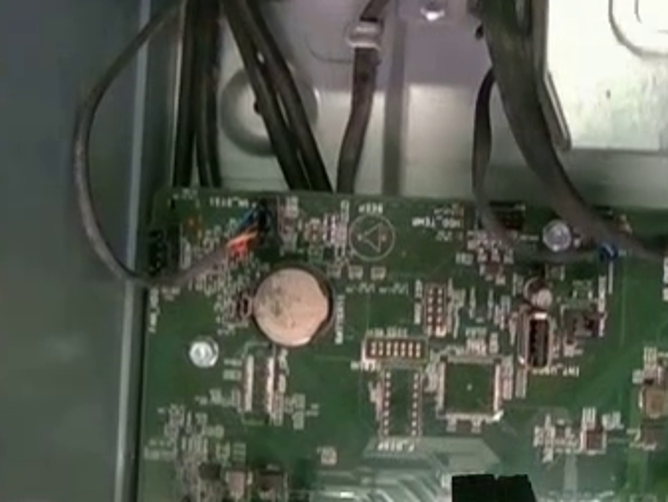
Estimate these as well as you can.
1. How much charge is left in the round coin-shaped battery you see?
Can't tell from the photo.
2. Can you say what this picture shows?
It shows a green circuit board with a round silver coin cell, mounted inside a grey metal case with dark cables running across the top.
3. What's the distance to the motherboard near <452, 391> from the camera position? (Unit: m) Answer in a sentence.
In camera coordinates, the motherboard near <452, 391> has a depth of 0.215 m.
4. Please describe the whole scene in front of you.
A green circuit board fitted with chips, connectors and a round silver coin cell sits inside a metal enclosure. Several dark cables come down from the top, and one loops out to the left before reaching a plug with coloured wires. A plain grey panel runs down the left side, and a small black object pokes in at the bottom edge.
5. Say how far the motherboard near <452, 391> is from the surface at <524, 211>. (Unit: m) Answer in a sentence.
The motherboard near <452, 391> and the surface at <524, 211> are 0.053 m apart.
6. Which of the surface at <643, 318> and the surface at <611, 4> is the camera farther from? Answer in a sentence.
In terms of distance to the camera, between the surface at <643, 318> and the surface at <611, 4> the larger belongs to the surface at <643, 318>.
